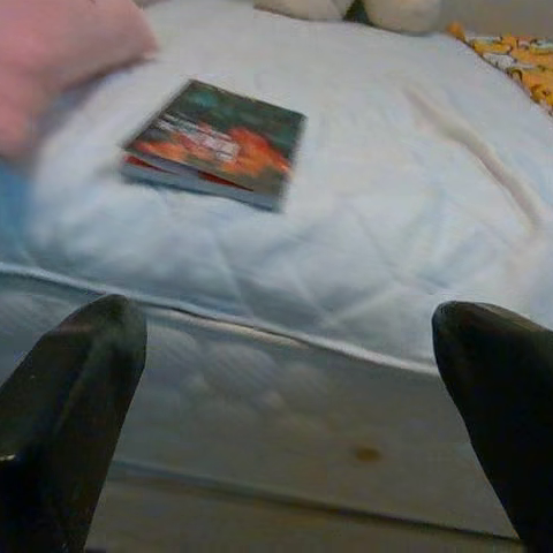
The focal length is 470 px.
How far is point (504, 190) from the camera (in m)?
0.47
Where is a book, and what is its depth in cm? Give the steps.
Location: (216, 141)
Edge pixels: (145, 125), (293, 160)
Apparent size = √((293 - 145)² + (160 - 125)²) = 152 px
True size ≈ 14.2 cm
Distance from the camera = focal length · true size / apparent size = 470 · 14.2 / 152 = 43.9 cm
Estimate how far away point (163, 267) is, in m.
0.37
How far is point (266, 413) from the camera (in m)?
0.42
